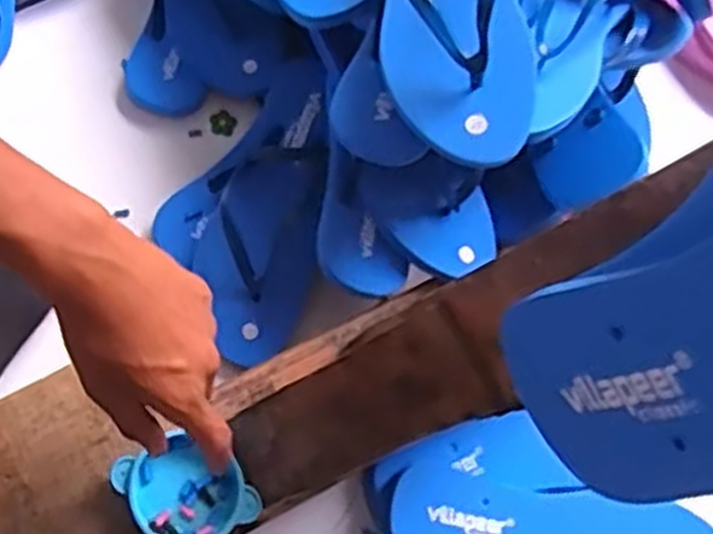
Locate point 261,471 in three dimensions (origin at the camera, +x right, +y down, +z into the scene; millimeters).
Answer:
(-61, 127, 569)

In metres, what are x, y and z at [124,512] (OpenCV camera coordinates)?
(-0.146, 0.155, 0.561)

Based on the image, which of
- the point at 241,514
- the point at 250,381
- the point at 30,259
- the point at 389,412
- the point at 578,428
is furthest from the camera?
the point at 250,381

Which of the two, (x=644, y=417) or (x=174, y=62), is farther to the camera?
(x=174, y=62)

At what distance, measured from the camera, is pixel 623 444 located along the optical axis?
1.023 feet

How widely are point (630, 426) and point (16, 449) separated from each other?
15.39 inches

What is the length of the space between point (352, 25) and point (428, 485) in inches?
13.05

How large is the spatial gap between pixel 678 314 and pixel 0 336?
1.574ft

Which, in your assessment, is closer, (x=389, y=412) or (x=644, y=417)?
(x=644, y=417)

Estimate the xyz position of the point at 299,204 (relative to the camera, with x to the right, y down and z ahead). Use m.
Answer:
(-0.044, -0.047, 0.675)

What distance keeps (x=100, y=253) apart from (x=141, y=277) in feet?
0.088

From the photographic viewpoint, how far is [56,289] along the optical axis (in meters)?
0.404

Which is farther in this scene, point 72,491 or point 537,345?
point 72,491

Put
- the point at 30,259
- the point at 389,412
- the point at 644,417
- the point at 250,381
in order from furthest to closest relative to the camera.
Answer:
1. the point at 250,381
2. the point at 389,412
3. the point at 30,259
4. the point at 644,417

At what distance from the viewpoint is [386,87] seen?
0.602 meters

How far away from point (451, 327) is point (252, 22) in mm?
357

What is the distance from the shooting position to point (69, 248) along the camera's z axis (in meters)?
0.399

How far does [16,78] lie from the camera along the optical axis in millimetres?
777

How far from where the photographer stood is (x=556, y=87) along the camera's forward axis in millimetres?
622

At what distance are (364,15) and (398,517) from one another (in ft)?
1.161

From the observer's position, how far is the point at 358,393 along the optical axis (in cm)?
52.0

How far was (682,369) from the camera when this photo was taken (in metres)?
0.274

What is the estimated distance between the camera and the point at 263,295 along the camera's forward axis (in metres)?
0.684
